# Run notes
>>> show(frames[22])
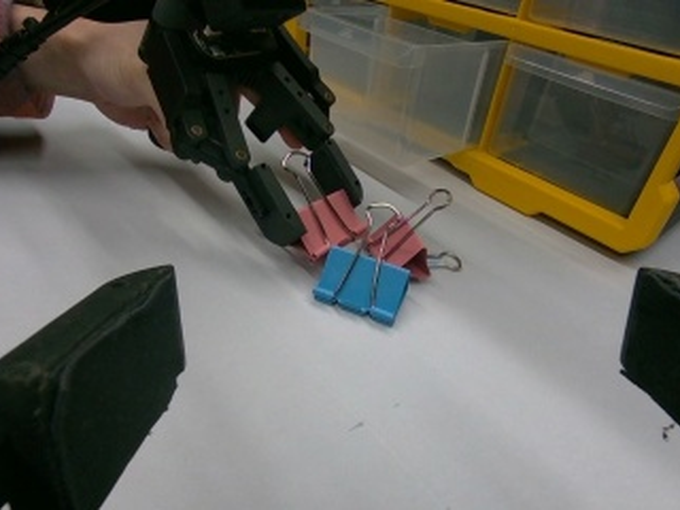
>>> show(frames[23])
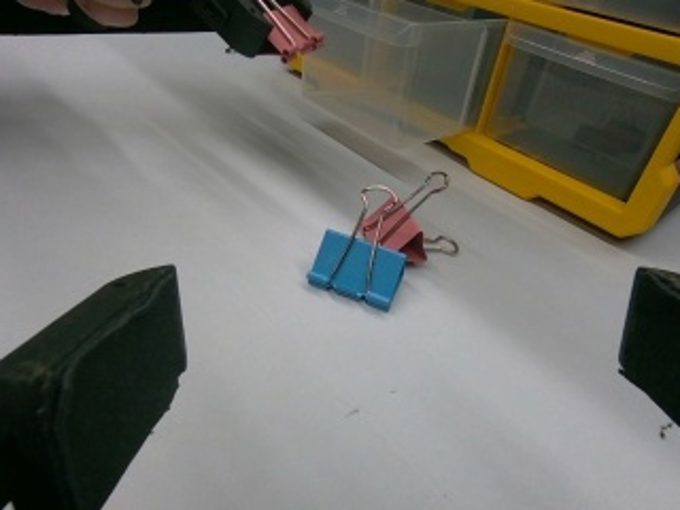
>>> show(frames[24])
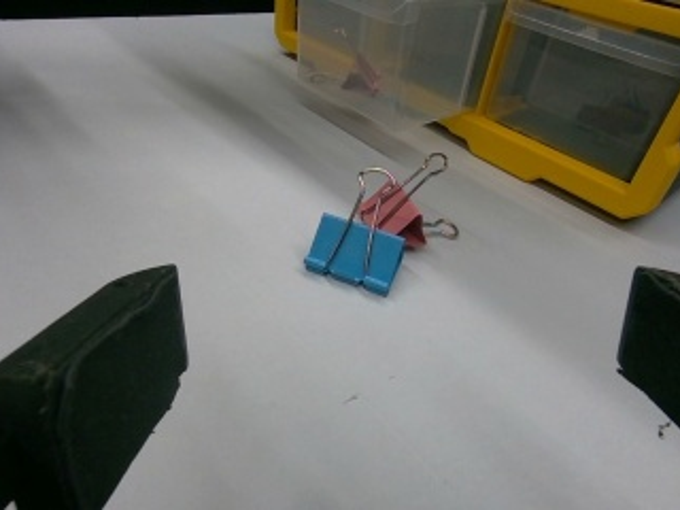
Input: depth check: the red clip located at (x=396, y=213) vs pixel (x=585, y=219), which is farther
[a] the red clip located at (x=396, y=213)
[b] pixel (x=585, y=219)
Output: b
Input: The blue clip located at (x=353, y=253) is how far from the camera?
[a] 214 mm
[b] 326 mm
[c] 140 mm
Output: a
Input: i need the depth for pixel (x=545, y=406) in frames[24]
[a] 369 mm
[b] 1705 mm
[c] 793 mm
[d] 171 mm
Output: d
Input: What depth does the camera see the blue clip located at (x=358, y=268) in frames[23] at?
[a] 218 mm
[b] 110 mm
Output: a
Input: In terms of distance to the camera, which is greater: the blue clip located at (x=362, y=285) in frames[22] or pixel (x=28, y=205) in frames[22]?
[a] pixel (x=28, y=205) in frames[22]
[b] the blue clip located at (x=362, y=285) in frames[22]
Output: a
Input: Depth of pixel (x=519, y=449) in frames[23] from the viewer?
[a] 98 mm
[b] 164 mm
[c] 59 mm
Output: b
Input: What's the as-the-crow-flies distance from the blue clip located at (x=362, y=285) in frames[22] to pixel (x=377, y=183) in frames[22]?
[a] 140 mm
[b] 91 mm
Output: a
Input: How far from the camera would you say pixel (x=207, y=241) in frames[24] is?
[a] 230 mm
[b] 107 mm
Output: a
